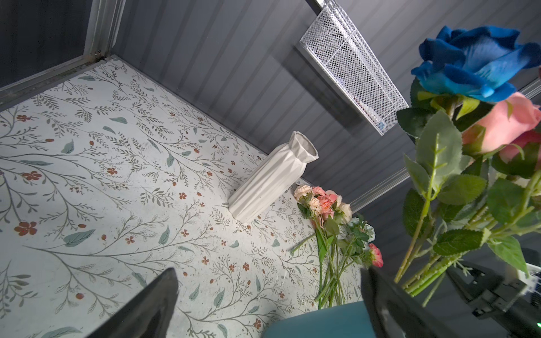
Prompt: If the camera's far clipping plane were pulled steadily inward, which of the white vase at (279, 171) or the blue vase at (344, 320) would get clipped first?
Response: the white vase

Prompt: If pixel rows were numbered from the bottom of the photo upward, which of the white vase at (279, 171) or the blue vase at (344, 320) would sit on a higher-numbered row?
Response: the white vase

